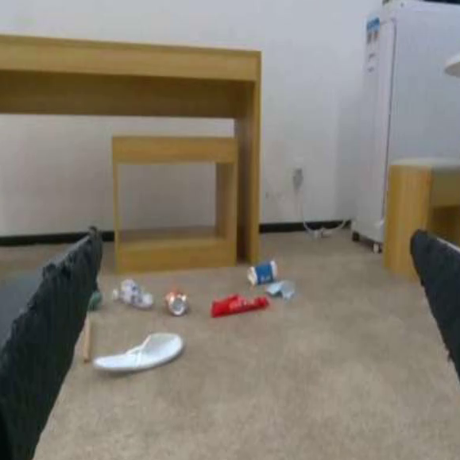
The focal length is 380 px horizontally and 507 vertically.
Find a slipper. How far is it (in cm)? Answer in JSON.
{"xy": [160, 348], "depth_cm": 109.4}
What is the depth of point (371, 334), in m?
1.262
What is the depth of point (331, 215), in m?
2.643
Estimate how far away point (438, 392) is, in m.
0.984
